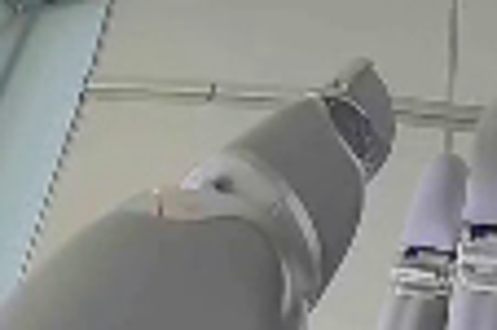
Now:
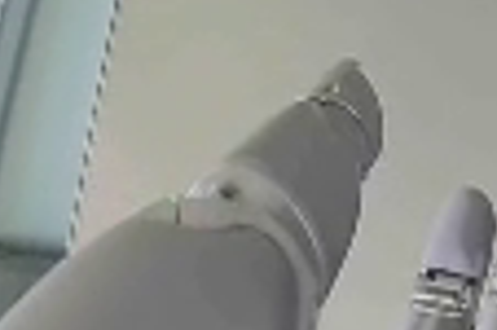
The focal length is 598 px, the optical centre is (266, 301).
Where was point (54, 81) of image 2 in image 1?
out of view
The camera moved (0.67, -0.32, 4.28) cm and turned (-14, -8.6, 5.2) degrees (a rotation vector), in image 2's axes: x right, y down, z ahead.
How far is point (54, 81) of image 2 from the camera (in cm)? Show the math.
Match in image 1: out of view, so can't triangulate
Depth by eye: about 177.7 cm
